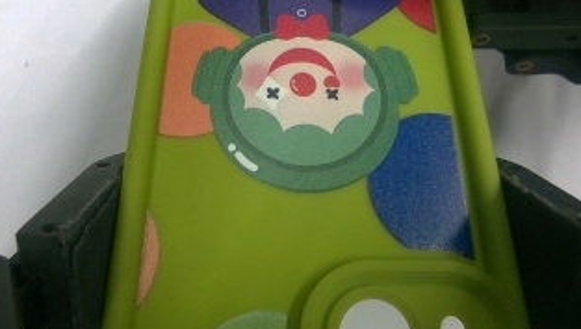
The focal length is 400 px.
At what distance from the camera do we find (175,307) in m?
0.069

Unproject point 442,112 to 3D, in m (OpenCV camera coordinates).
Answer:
(0.030, -0.010, 0.082)

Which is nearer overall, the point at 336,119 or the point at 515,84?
the point at 336,119

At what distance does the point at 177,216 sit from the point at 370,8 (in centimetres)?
6.0

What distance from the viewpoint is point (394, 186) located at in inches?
3.03

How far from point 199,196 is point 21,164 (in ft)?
0.344

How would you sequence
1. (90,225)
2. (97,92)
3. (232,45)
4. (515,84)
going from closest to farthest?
1. (90,225)
2. (232,45)
3. (97,92)
4. (515,84)

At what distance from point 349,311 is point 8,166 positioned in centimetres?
13.5

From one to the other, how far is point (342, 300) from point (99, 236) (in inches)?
1.66

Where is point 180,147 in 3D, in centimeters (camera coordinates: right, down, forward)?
(-2.1, -0.3, 7.7)

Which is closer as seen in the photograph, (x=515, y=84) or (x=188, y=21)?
(x=188, y=21)

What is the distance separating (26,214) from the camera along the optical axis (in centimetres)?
13.7

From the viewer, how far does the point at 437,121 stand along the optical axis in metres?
0.081

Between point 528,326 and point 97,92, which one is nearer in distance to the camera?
point 528,326

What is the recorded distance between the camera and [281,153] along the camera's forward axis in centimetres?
7.8

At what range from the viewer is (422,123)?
8.1 centimetres

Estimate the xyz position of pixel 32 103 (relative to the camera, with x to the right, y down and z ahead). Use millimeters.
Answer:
(-99, -23, 147)

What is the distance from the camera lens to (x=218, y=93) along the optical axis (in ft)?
0.265

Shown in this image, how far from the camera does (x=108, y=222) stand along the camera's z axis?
0.227ft

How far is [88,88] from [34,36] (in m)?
0.032

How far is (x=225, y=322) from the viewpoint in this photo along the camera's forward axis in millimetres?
69

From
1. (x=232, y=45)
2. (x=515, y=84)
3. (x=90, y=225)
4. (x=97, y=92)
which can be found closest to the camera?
(x=90, y=225)

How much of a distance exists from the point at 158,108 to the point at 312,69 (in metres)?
0.032
